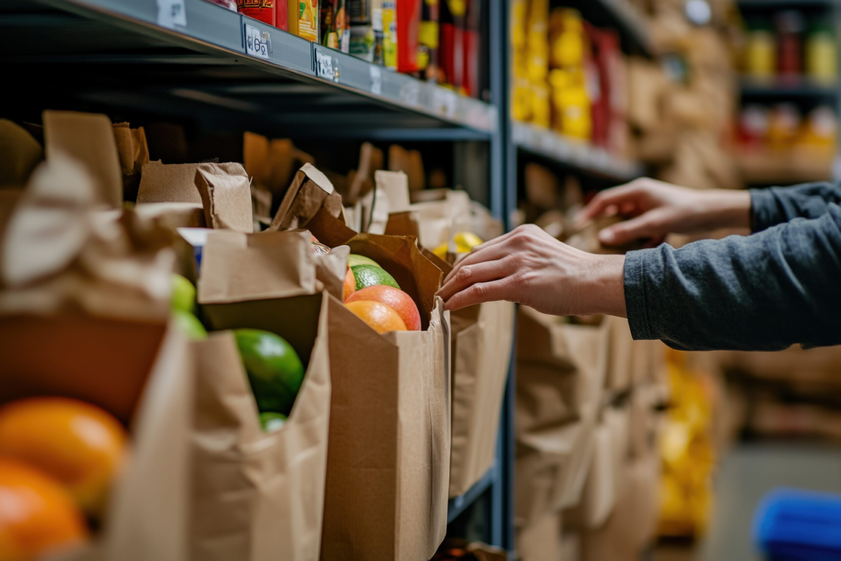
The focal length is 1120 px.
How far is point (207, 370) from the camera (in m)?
0.950
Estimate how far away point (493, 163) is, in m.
1.753
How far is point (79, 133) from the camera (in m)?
1.033
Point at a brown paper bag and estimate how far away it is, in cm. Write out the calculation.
Pixel: (555, 410)
Edges: (545, 513), (563, 321)
Apparent span = sqrt((563 - 545)^2 + (513 - 321)^2) = 193 px
Actual span: about 29.4 cm
Depth = focal length * actual span / apparent span = 1120 * 29.4 / 193 = 170.6 cm
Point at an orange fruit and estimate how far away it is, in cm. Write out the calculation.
Pixel: (392, 302)
Edges: (356, 290), (420, 317)
Apparent span = sqrt((420 - 356)^2 + (317 - 290)^2) = 69 px
Actual span: about 7.6 cm
Depth = focal length * actual span / apparent span = 1120 * 7.6 / 69 = 123.4 cm
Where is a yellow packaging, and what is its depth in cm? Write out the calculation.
Pixel: (571, 104)
Edges: (563, 70), (579, 138)
Apparent span = sqrt((579 - 563)^2 + (138 - 70)^2) = 70 px
Actual span: about 14.3 cm
Depth = focal length * actual span / apparent span = 1120 * 14.3 / 70 = 228.8 cm
